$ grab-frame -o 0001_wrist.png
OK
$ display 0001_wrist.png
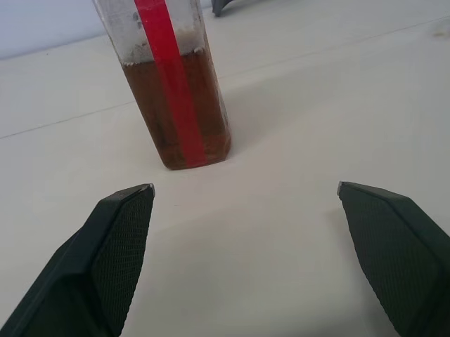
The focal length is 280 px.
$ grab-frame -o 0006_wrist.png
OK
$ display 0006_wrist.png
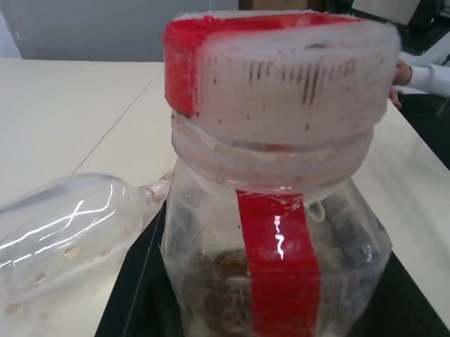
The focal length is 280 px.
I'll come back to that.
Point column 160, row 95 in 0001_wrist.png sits 5.5 in from the camera.
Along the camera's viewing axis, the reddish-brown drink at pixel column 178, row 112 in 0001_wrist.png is 5.8 in out.
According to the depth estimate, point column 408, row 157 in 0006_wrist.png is 11.6 in from the camera.
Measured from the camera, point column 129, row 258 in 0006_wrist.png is 2.6 in away.
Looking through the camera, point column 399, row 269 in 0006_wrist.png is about 2.5 in away.
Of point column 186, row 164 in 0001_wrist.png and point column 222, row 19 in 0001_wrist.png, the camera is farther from point column 222, row 19 in 0001_wrist.png.
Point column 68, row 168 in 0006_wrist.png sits 11.5 in from the camera.
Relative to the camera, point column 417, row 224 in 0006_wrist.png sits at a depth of 8.9 in.
